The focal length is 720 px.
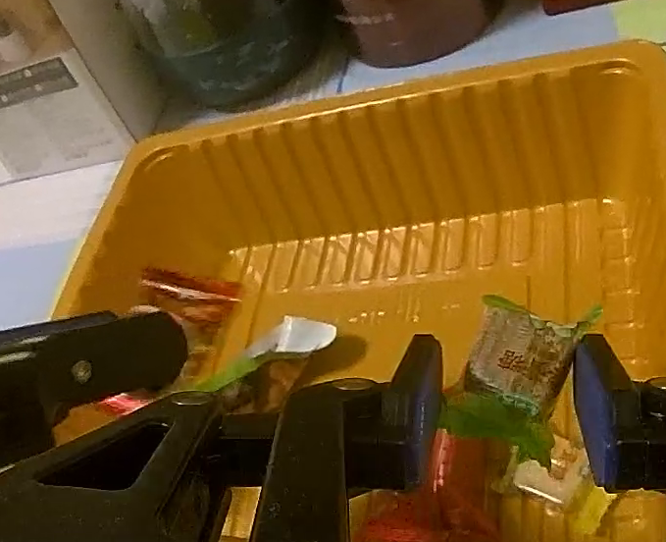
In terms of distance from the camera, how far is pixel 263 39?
0.44m

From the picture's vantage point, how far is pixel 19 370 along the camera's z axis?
0.442 ft

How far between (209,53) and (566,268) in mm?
261

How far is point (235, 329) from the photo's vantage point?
1.189ft

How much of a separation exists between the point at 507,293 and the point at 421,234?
0.191ft

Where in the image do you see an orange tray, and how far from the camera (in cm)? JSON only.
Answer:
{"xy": [412, 101], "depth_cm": 31.0}

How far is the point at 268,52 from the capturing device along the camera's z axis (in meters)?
0.44

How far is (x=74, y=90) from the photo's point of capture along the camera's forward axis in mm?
455

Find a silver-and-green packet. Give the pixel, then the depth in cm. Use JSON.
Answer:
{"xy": [284, 352], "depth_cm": 30.8}

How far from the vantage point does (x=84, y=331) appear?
16.2 cm

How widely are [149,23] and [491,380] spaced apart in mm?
377

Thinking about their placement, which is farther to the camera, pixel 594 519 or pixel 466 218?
pixel 466 218

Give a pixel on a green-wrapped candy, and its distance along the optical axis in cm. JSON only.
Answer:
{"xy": [520, 356], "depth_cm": 13.7}

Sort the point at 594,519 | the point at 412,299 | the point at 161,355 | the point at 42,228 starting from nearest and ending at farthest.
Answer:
the point at 161,355
the point at 594,519
the point at 412,299
the point at 42,228

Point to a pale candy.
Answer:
[559,479]

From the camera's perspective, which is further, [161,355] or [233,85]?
[233,85]

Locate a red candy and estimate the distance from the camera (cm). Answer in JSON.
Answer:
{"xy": [451, 489], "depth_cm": 23.9}

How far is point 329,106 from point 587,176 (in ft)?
0.40

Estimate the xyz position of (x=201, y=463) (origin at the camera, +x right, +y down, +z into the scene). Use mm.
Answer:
(-17, 24, 87)

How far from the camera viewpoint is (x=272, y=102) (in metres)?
0.47

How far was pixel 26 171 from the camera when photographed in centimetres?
52.9

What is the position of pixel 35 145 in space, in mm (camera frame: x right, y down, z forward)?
(-223, -83, 505)
